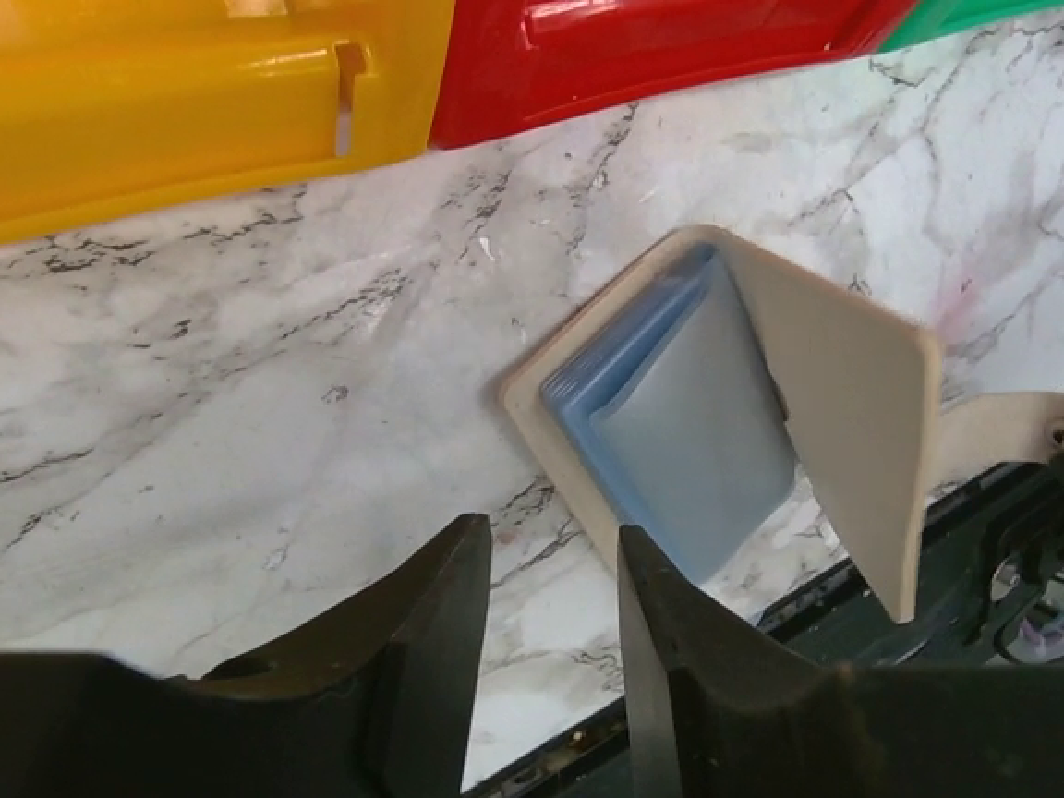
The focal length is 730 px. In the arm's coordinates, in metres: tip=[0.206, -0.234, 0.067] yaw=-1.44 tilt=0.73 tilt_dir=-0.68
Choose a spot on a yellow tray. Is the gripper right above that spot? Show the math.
Yellow tray: at (126, 106)
Going straight down, the gripper lands at: (439, 456)
Offset right in the image ≈ -0.058 m
Offset up in the image ≈ 0.080 m
Image right, in the arm's axes = (cos(yaw), sin(yaw)) = (cos(-1.44), sin(-1.44)) = (0.130, -0.991)
Image up, in the arm's axes = (-sin(yaw), cos(yaw)) = (0.991, 0.130)
Move = offset right × image right + offset up × image up = -0.058 × (0.130, -0.991) + 0.080 × (0.991, 0.130) = (0.072, 0.068) m
Target = tip + move = (0.206, -0.234) + (0.072, 0.068) = (0.278, -0.166) m
Distance to move = √(0.072² + 0.068²) = 0.099 m
Lined up (within 0.02 m)? 0.099 ≥ 0.02, so no
